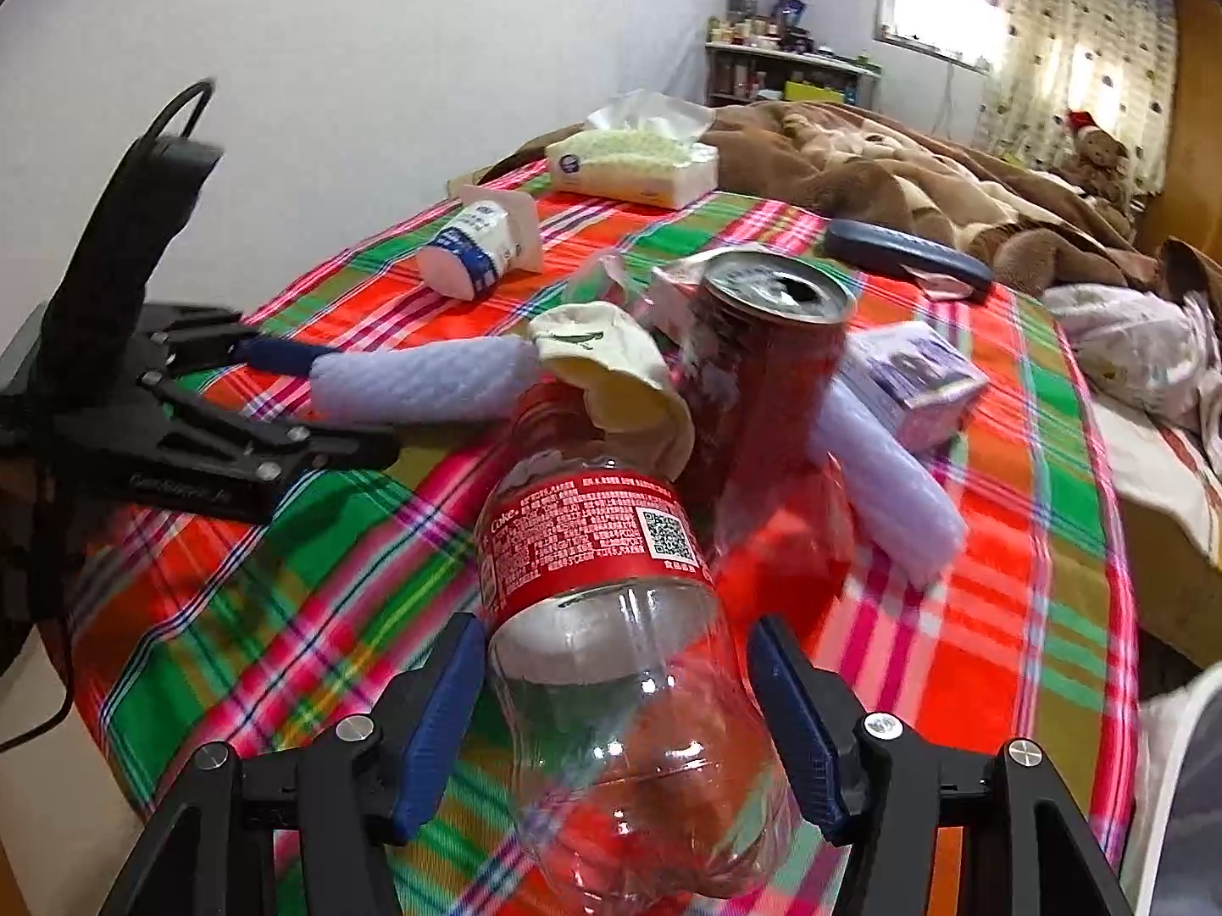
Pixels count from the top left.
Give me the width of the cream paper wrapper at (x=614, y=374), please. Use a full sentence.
The real width of the cream paper wrapper at (x=614, y=374) is roughly 1.2 in.

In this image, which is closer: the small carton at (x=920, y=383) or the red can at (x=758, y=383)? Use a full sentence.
In the depth comparison of the small carton at (x=920, y=383) and the red can at (x=758, y=383), the closer one is the red can.

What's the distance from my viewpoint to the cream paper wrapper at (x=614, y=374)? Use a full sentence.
Measured from the camera, the cream paper wrapper at (x=614, y=374) is 6.3 in away.

